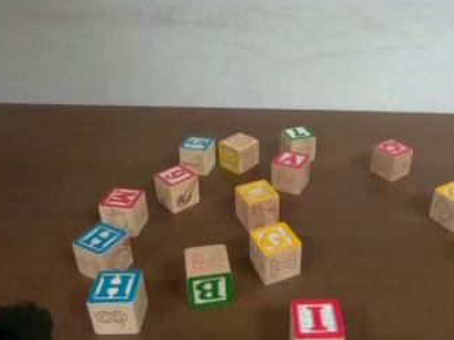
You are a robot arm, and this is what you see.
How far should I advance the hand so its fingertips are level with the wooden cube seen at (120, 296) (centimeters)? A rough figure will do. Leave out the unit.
14
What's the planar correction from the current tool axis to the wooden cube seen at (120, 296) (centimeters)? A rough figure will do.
left 10 / down 13
